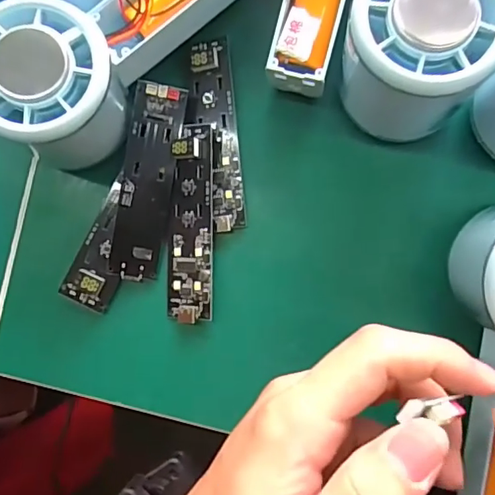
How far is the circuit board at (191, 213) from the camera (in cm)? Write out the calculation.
Opposite edges: (193, 125), (188, 324)
Actual size ~ 9.4 cm
Size in pixels = sqrt((193 - 188)**2 + (324 - 125)**2) = 199 px
Focal length ~ 510 px
Distance from the camera = focal length * actual size / size in pixels = 510 * 9.4 / 199 = 24.1 cm
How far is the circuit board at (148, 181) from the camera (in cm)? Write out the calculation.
Opposite edges: (162, 85), (132, 280)
Actual size ~ 9.4 cm
Size in pixels = sqrt((162 - 132)**2 + (280 - 85)**2) = 197 px
Distance from the camera = focal length * actual size / size in pixels = 510 * 9.4 / 197 = 24.3 cm
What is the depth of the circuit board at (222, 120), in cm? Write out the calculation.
Opposite edges: (203, 41), (222, 232)
Actual size ~ 9.2 cm
Size in pixels = sqrt((222 - 203)**2 + (232 - 41)**2) = 192 px
Distance from the camera = focal length * actual size / size in pixels = 510 * 9.2 / 192 = 24.4 cm
